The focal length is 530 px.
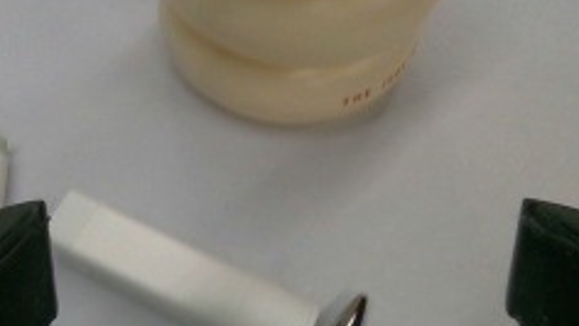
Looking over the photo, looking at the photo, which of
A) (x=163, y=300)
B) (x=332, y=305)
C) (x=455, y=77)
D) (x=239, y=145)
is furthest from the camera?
(x=455, y=77)

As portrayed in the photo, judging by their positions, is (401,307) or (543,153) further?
(543,153)

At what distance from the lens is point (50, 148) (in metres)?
0.195

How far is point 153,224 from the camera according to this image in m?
0.185

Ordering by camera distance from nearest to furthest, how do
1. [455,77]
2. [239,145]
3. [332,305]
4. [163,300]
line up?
[163,300] < [332,305] < [239,145] < [455,77]

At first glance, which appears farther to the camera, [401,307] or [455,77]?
[455,77]

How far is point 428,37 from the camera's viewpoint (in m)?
0.248

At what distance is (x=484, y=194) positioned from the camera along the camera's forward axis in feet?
0.689

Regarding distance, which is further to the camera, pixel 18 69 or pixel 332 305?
pixel 18 69

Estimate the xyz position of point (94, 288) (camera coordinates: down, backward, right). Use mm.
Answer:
(42, -171, -66)

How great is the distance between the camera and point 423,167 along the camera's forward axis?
213mm

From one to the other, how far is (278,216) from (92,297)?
0.071 meters

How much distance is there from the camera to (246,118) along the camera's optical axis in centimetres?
21.3

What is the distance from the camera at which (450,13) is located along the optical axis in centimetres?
25.7

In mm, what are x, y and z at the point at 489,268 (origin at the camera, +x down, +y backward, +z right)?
(37, -195, 70)

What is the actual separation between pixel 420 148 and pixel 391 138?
0.012 meters

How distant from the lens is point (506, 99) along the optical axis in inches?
9.27

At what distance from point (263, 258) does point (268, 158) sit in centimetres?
4.1

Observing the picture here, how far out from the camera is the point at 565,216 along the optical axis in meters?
0.088

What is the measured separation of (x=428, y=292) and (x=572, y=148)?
91 mm

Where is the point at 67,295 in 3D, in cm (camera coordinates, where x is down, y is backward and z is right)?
(4.4, -16.8, -7.4)

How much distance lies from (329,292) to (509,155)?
3.70 inches

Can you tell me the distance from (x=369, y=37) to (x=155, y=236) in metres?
0.091
